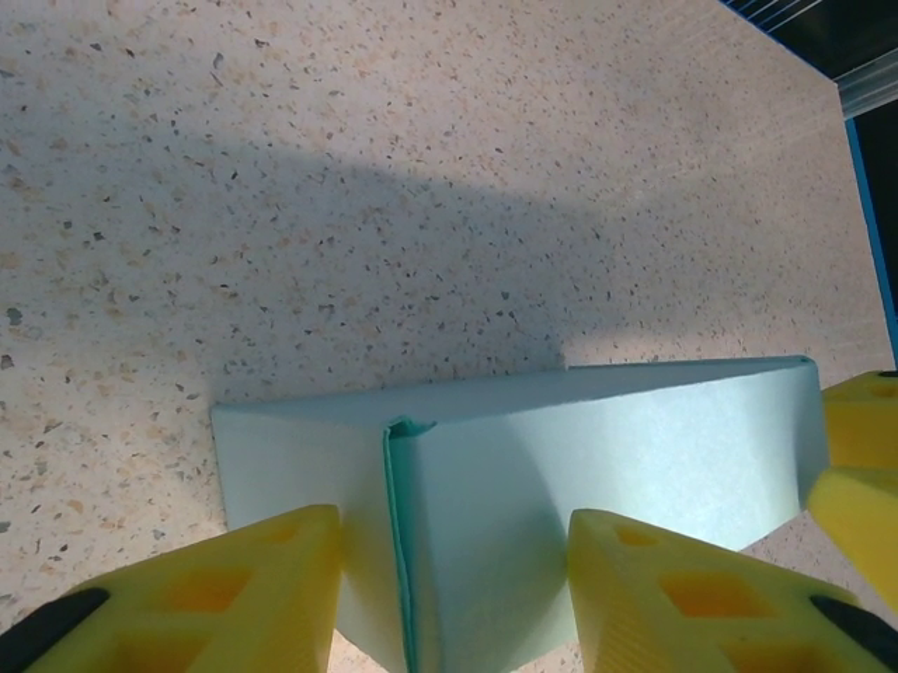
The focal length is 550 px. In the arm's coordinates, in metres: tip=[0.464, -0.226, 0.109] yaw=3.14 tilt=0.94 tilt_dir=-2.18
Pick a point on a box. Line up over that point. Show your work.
Box: pixel (561, 464)
Spot straight below the gripper: (456, 536)
Offset right in the picture ~ 0.016 m
Offset up in the picture ~ 0.012 m
Picture right, in the arm's axes = (cos(yaw), sin(yaw)) = (cos(3.14), sin(3.14)) = (-1.000, 0.002)
Picture up, in the arm's axes = (-sin(yaw), cos(yaw)) = (-0.002, -1.000)
Move = offset right * picture right + offset up * picture up = 0.016 * (-1.000, 0.002) + 0.012 * (-0.002, -1.000) = (-0.016, -0.012) m
New position = tip + move = (0.464, -0.226) + (-0.016, -0.012) = (0.448, -0.238) m
Distance to move = sqrt((-0.016)**2 + (-0.012)**2) = 0.02000 m
Lined up before the move (within 0.02 m)? 0.02000 >= 0.02, so no
